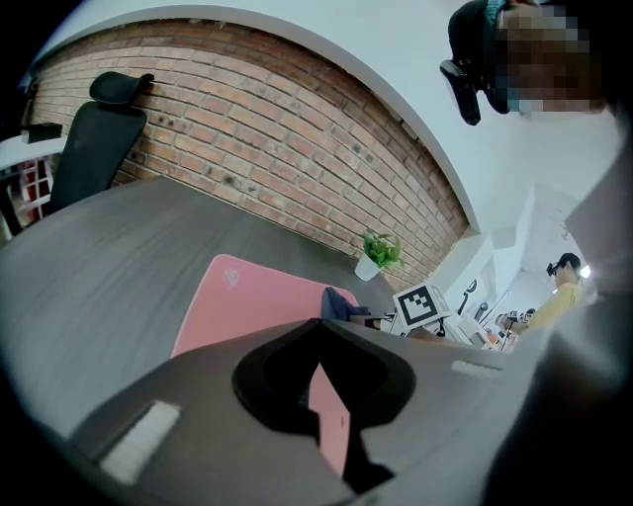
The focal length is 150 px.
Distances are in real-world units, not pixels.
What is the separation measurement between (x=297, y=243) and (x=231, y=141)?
46.1 centimetres

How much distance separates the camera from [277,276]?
1.149ft

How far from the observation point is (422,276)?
105.4 centimetres

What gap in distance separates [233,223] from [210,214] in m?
0.080

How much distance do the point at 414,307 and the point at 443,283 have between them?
1158 mm

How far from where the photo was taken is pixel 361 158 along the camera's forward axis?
555 mm

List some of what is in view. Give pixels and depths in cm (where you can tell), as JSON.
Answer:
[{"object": "office chair", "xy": [95, 129]}, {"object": "cloth", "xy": [335, 304], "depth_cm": 34.5}]

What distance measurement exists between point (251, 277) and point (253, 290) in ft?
0.117

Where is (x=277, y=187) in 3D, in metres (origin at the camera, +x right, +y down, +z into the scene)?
(-0.160, -0.243, 0.552)

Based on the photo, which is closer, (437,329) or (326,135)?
(437,329)

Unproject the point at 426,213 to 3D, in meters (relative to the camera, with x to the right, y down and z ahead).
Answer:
(0.647, -0.208, 0.761)

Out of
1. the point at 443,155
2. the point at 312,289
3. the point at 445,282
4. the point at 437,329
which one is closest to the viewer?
the point at 437,329

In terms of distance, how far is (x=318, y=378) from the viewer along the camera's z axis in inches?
7.53

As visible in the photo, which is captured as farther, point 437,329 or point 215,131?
point 215,131

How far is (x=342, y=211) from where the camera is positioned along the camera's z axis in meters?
0.660

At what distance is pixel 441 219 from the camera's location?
31.91 inches

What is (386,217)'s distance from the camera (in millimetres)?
719

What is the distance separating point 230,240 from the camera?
0.363m
